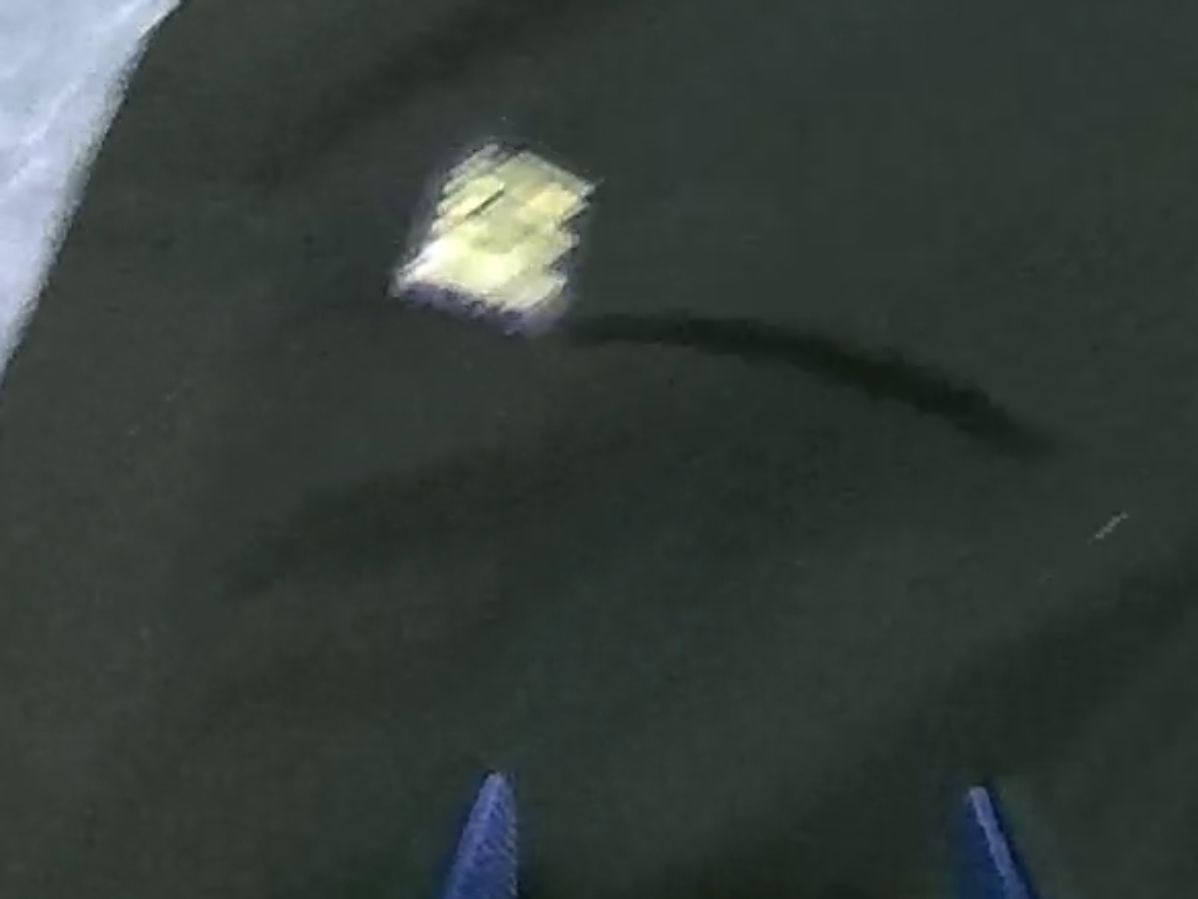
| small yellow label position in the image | (500, 230) |
